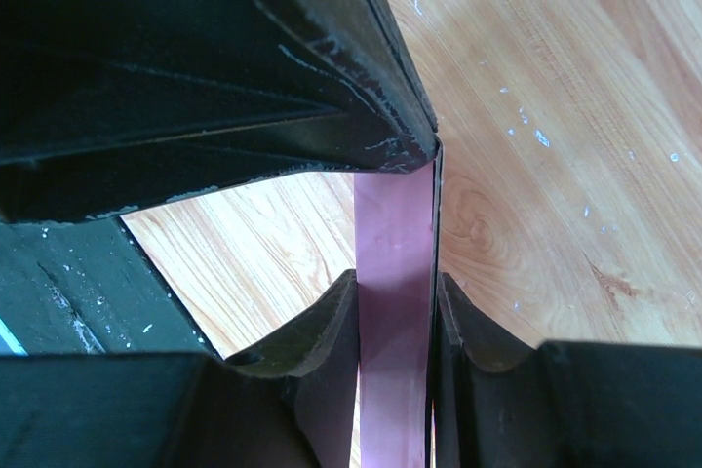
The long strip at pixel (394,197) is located 43 millimeters from the end effector's fingertips.
